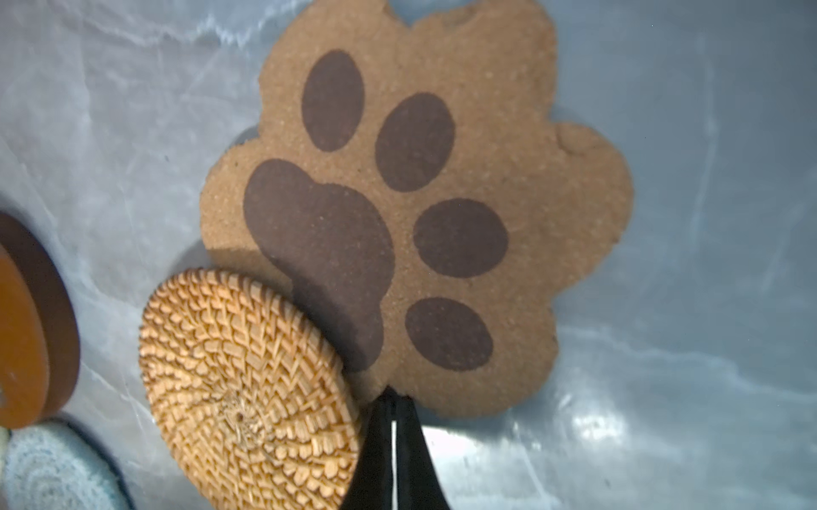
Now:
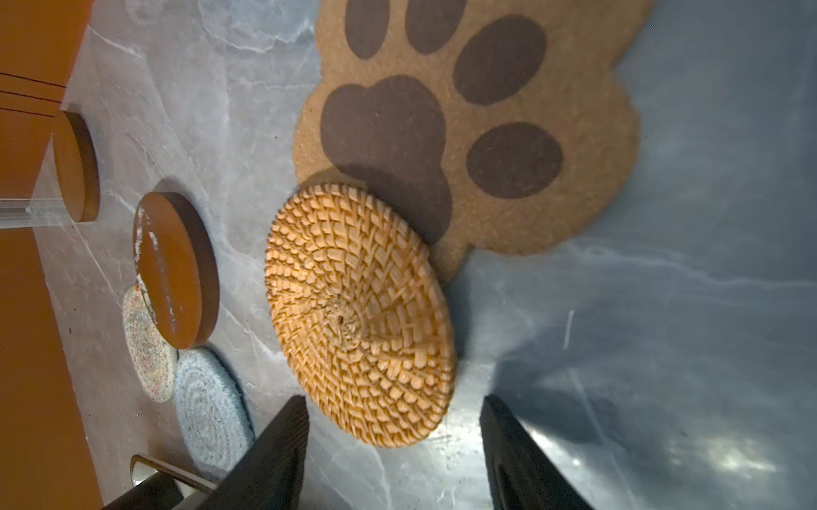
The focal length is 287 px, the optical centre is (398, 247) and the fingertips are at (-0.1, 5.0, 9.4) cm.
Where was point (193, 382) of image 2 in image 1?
[38, 469]
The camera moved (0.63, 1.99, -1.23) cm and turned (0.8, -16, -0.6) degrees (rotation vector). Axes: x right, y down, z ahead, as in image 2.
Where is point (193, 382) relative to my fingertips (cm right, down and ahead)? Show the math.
In image 1: (38, 469)
Lens distortion: small
With the camera's turn undone = (38, 469) rotated by (-0.8, 16, 0.6) degrees = (190, 419)
Shift in y = 419 − 382 = 37 px
Pixels from centre = 419 − 247 = 172 px
Depth = (focal length × move down − pixels from centre × move ahead) ÷ shift = (287 × 1.99 − 172 × (-1.23)) ÷ 37 = (571.13 − (-211.56)) ÷ 37 = 782.69 ÷ 37 = 21.2 cm
Right of the camera ≈ -15.1 cm
Down from the camera ≈ 9.4 cm
Offset = (right, down, depth) − fingertips = (-15.1, 9.4, 21.2) − (-0.1, 5.0, 9.4) = (-15.0, 4.4, 11.8) cm
Would closing now pinch that exact spot? no
